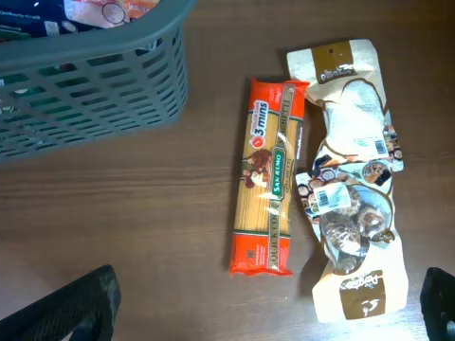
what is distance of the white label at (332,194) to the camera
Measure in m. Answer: 0.465 meters
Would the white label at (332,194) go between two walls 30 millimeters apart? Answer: no
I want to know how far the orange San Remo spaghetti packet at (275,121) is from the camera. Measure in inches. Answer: 18.3 inches
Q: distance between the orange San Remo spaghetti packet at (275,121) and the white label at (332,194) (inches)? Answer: 5.5 inches
